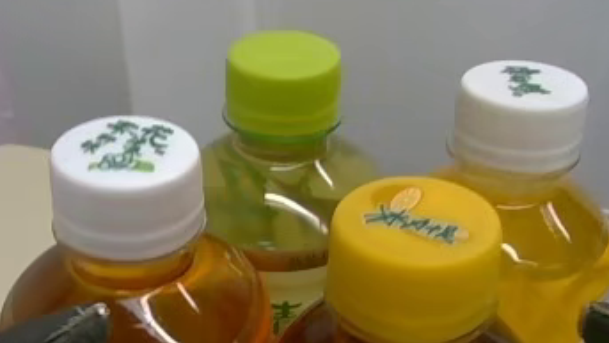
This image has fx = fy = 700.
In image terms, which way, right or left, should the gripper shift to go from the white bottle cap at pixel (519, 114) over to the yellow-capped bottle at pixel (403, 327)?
Left
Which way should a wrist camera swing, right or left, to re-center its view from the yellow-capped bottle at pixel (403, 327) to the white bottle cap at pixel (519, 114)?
Right
